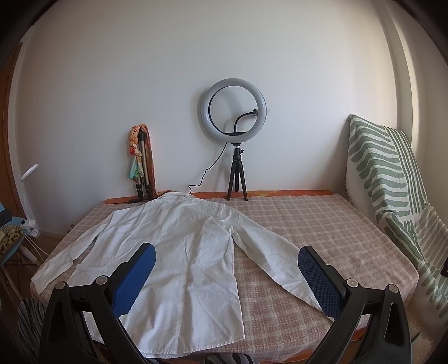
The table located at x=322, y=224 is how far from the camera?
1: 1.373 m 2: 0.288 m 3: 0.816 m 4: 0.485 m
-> 4: 0.485 m
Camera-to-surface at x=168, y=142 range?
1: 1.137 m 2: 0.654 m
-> 2: 0.654 m
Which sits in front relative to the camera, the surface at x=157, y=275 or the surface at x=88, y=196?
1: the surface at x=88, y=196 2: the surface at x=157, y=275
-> 2: the surface at x=157, y=275
